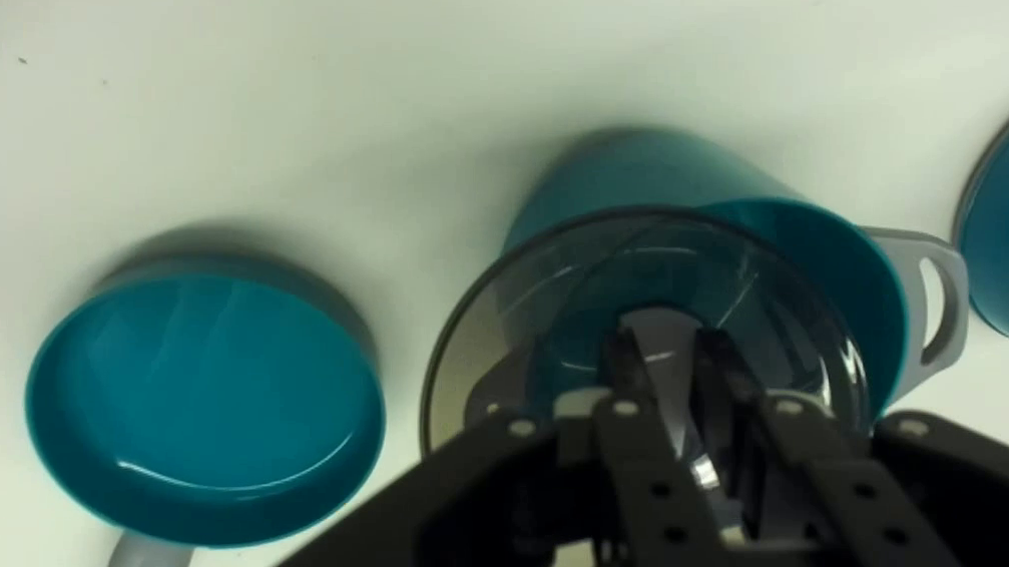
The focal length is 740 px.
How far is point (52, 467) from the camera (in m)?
0.246
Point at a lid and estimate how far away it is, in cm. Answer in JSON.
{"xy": [651, 269], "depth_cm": 17.9}
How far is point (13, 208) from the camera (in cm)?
23.1
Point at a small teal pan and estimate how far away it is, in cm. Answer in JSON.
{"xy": [205, 418], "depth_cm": 27.2}
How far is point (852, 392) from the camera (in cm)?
17.8
